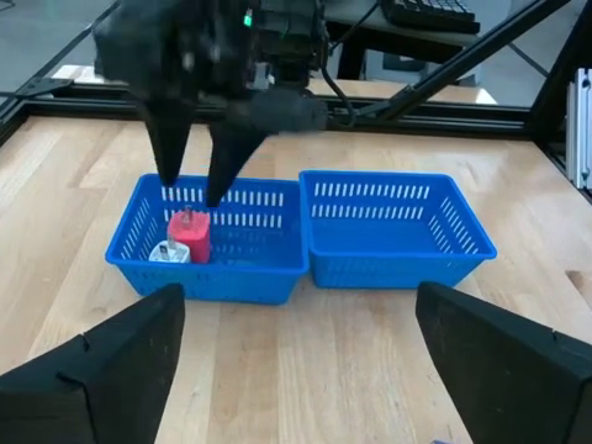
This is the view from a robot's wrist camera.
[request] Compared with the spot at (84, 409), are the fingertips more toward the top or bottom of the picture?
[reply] Top.
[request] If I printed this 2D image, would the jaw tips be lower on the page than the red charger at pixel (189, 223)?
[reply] Yes.
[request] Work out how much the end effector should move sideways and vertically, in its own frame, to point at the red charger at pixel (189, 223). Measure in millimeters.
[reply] Left 74 mm, down 60 mm.
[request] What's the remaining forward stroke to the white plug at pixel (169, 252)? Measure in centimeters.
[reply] 20.0 cm.
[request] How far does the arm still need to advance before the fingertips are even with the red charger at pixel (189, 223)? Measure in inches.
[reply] 8.9 in.
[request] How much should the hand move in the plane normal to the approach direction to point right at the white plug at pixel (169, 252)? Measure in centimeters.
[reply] Left 8.6 cm, down 7.5 cm.
